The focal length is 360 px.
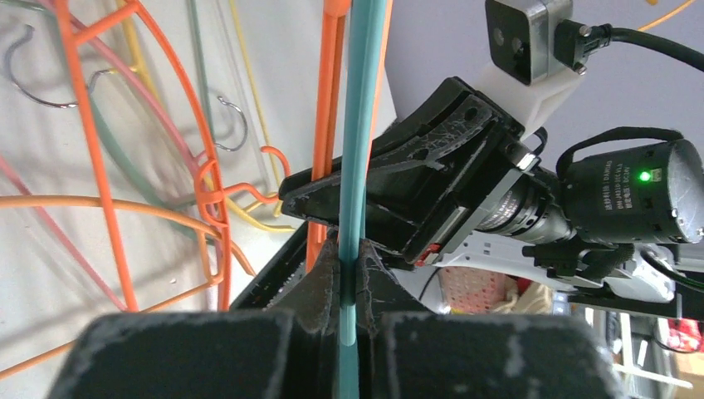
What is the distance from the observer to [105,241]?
28.6 cm

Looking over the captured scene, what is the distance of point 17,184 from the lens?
227mm

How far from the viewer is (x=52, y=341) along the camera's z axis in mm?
259

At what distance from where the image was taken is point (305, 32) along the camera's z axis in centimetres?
47.3

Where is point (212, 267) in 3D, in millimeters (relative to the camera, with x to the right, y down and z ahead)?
(-148, 69, 370)

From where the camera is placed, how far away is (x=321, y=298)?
84 mm

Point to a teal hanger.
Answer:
[359,125]

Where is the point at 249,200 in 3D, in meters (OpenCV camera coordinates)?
(-0.119, 0.000, 0.408)

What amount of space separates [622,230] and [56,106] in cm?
37.3

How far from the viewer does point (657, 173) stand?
18.4 cm

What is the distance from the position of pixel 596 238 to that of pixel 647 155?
2.16 inches

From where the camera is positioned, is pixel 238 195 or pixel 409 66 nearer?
pixel 238 195

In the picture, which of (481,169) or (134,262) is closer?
(481,169)

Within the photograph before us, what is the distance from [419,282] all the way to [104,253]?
684 mm

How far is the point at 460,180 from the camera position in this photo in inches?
7.77

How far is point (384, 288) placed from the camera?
0.295 feet

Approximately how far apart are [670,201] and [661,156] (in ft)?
0.08

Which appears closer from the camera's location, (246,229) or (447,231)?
(447,231)
